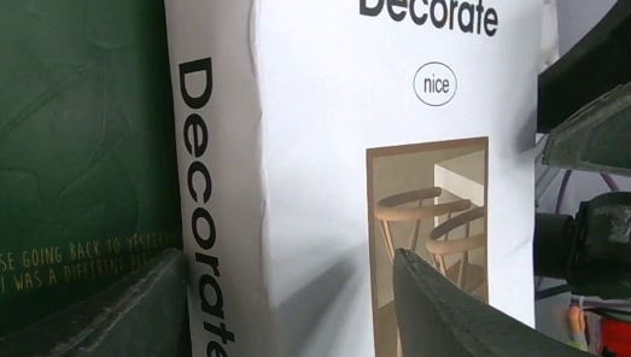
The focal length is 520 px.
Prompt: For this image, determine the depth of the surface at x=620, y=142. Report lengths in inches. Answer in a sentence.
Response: The surface at x=620, y=142 is at a depth of 8.3 in.

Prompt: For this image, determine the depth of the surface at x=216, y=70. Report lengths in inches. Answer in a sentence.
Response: The surface at x=216, y=70 is at a depth of 5.2 in.

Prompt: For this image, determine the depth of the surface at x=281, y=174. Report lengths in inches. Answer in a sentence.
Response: The surface at x=281, y=174 is at a depth of 5.1 in.

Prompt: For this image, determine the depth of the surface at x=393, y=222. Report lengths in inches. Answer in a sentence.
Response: The surface at x=393, y=222 is at a depth of 6.4 in.

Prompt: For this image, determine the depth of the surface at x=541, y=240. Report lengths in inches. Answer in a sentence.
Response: The surface at x=541, y=240 is at a depth of 18.8 in.

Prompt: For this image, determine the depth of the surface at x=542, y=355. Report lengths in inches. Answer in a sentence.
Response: The surface at x=542, y=355 is at a depth of 2.9 in.

